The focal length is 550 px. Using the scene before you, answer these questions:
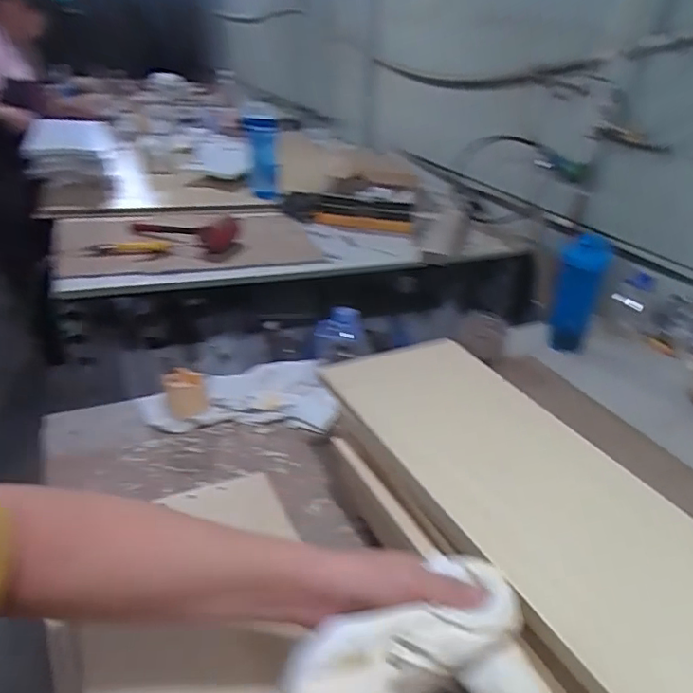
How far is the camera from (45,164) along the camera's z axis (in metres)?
1.972

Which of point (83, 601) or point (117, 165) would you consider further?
point (117, 165)

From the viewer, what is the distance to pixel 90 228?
1811 mm

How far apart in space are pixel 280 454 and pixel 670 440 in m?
0.683

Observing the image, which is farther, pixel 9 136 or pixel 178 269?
pixel 9 136

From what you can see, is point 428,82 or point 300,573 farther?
point 428,82

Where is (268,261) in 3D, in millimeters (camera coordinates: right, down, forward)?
(-205, -229, 1519)

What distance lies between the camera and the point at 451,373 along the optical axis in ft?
2.220

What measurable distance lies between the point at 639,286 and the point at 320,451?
0.856 m

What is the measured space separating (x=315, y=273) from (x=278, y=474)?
2.861ft

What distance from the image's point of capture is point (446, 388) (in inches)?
25.68

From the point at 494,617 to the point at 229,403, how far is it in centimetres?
57.2

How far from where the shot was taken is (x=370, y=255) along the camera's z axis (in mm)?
1678

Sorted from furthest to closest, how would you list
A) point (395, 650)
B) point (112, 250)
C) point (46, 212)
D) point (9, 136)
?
point (9, 136), point (46, 212), point (112, 250), point (395, 650)

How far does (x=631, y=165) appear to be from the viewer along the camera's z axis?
141.6 cm

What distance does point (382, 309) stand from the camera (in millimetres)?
1979

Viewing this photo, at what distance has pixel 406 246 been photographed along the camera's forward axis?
1.745 metres

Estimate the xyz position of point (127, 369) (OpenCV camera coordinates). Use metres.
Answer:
(-0.703, 0.076, 1.857)

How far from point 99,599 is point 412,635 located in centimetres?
19.5

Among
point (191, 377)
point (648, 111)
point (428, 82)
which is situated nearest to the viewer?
point (191, 377)

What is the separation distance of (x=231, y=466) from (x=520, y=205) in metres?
1.534

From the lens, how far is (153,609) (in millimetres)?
357

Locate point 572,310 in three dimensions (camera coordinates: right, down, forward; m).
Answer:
(0.537, -0.086, 1.261)
